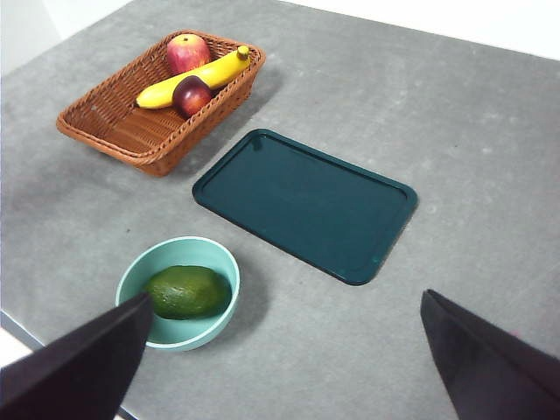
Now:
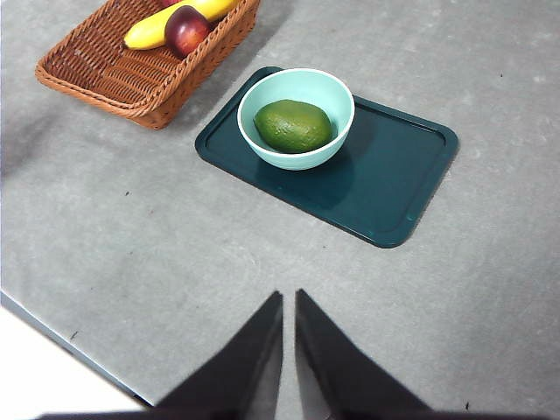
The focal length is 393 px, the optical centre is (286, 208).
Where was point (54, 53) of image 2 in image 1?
[74, 107]
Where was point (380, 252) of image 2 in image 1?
[349, 288]
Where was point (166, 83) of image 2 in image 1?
[172, 138]
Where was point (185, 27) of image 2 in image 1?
[190, 93]
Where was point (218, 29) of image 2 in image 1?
[219, 96]
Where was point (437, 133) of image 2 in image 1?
[400, 190]
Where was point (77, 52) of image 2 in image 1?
[94, 107]
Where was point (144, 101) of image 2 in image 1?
[152, 152]
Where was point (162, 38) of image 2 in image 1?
[169, 101]
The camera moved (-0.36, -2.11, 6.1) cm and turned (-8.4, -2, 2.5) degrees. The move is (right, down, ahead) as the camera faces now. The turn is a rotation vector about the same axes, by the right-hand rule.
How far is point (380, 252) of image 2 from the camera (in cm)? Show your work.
Match in image 1: (349, 288)
Lens distortion: small
Corrected for the turn = (349, 288) rotated by (8.4, 2, -2.5) degrees = (364, 227)
Parallax in y = 227 - 252 = -25 px
Pixels from centre = 227 - 208 = 19 px
Depth = (focal length * move down - pixels from centre * move ahead) / parallax = (393 * (-2.11) - 19 * 6.1) / (-25) = (-829.23 - 115.9) / (-25) = -945.13 / (-25) = 37.8 cm
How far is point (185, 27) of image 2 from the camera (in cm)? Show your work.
Match in image 1: (190, 93)
Lens distortion: small
Corrected for the turn = (190, 93) rotated by (8.4, 2, -2.5) degrees = (193, 33)
Parallax in x = 193 - 185 = 8 px, too small to triangulate
Estimated depth: about 50.0 cm
